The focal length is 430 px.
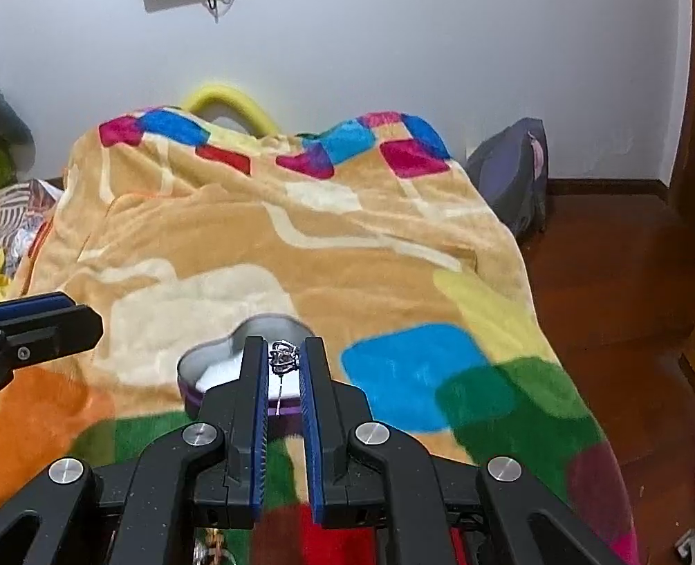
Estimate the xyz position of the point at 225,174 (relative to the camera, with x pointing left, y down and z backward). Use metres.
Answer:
(0.198, -0.176, -0.663)

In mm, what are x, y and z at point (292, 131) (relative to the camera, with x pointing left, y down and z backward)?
(198, -573, -1541)

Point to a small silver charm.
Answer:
[284,357]

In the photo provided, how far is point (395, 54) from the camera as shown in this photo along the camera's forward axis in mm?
1376

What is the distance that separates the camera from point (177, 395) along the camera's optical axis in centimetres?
28.8

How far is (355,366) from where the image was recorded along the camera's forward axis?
0.314 meters

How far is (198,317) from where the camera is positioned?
369 millimetres

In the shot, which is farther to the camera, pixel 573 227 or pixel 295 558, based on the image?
pixel 573 227

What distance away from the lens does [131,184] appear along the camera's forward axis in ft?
2.138

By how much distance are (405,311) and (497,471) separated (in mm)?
284

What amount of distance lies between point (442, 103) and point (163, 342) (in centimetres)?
146.3

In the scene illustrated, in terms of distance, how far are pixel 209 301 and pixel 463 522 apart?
35.1cm

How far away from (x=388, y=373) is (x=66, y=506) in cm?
26.4

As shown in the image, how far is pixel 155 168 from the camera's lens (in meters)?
0.662

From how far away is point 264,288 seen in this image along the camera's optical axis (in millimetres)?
397

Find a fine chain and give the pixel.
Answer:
(281, 400)

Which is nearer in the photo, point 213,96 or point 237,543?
point 237,543

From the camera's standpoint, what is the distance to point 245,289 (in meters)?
0.396

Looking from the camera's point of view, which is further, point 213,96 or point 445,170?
point 213,96
